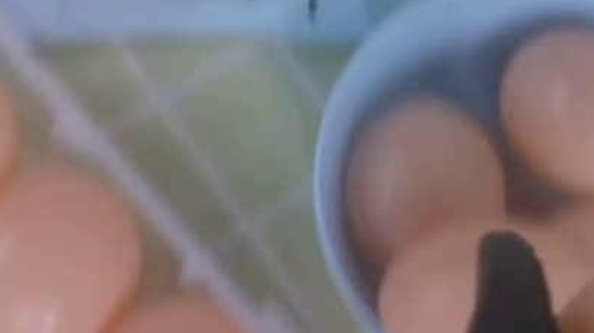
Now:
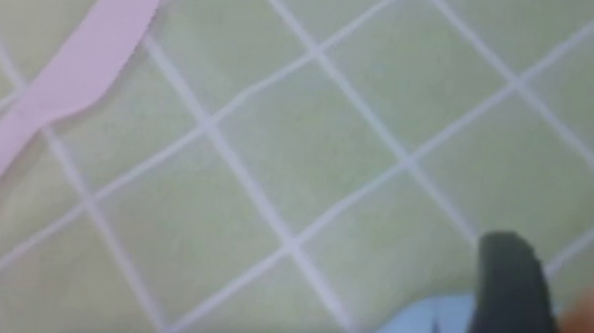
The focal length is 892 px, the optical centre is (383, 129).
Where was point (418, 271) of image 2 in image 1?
out of view
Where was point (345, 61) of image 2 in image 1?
out of view
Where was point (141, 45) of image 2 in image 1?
out of view
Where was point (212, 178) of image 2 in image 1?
out of view
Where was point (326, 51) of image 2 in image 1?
out of view
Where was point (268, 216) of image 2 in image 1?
out of view
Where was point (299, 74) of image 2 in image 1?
out of view
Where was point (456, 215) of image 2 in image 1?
out of view
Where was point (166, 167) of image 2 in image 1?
out of view
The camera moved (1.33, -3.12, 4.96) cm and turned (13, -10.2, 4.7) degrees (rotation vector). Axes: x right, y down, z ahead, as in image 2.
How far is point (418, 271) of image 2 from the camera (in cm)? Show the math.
Same point in image 1: out of view, so can't triangulate
Depth by eye ~ 25.4 cm
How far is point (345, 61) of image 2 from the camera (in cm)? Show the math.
Same point in image 1: out of view, so can't triangulate
Depth by eye ~ 29.4 cm
